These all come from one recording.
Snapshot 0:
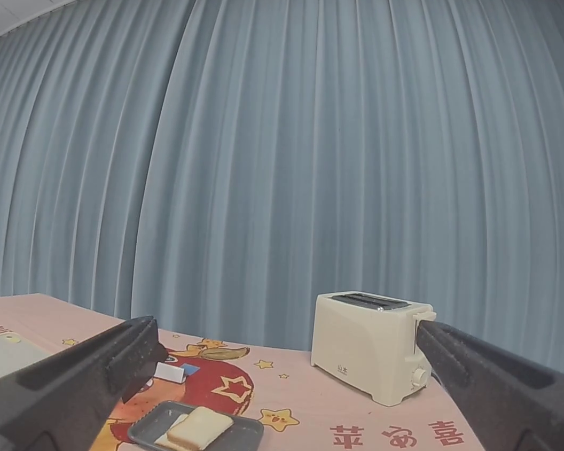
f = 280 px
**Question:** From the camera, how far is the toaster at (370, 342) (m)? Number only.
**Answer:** 0.449

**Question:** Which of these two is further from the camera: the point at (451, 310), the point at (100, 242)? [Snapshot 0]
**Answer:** point at (100, 242)

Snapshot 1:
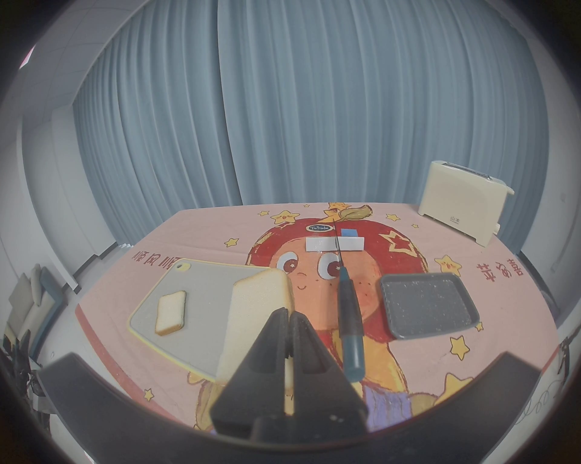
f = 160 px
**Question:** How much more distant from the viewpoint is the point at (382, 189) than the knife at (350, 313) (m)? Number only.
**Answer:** 0.763

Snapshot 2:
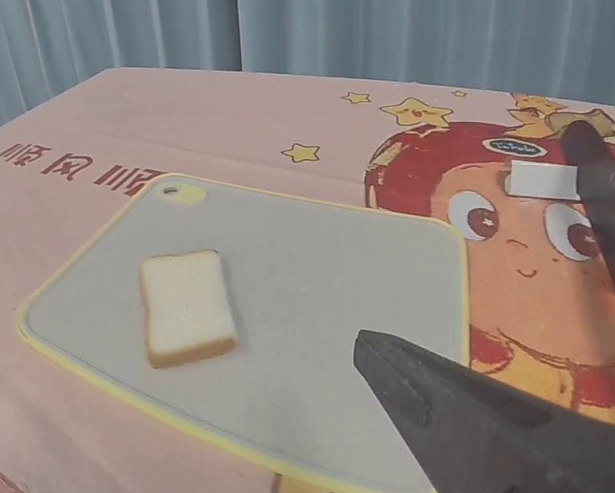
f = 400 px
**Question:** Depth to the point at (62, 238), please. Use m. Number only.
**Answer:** 0.275

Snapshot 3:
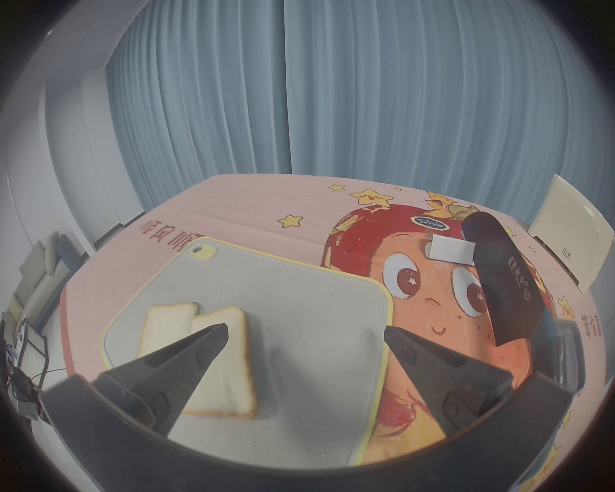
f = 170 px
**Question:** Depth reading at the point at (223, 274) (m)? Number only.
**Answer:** 0.162

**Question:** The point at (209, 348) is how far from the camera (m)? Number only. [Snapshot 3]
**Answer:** 0.074

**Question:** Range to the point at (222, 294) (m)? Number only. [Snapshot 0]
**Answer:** 1.197

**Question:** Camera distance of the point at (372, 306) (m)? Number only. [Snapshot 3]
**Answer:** 0.126

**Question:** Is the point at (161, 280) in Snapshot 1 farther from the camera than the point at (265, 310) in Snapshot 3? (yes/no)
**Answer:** yes

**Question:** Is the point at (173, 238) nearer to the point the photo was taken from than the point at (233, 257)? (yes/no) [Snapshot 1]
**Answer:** no

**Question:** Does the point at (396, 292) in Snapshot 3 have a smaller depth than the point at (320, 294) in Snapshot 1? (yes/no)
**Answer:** yes

